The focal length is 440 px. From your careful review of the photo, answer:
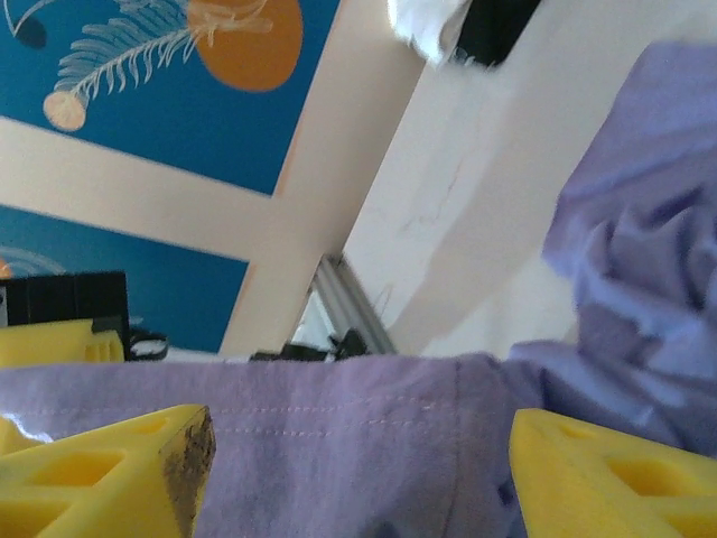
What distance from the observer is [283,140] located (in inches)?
27.41

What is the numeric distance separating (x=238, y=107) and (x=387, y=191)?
10.03 inches

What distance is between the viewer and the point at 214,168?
2.245ft

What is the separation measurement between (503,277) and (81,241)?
0.627 meters

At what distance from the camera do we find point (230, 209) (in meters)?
0.721

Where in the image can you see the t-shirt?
(370,437)

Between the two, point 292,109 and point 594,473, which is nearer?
point 594,473

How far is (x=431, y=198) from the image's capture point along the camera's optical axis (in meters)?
0.537

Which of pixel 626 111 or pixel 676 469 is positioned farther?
pixel 626 111

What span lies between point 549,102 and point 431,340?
0.852 feet

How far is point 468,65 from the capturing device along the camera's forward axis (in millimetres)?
527

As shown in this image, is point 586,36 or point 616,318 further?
point 586,36

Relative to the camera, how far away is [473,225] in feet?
1.499

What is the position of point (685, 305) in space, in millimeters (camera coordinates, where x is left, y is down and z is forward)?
(-168, 19, 222)

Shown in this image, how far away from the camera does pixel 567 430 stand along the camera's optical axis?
0.261 feet

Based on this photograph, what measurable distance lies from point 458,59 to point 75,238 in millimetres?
609

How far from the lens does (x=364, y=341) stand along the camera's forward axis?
1.960 ft

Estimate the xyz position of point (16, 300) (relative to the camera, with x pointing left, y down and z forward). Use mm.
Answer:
(164, 15, 211)
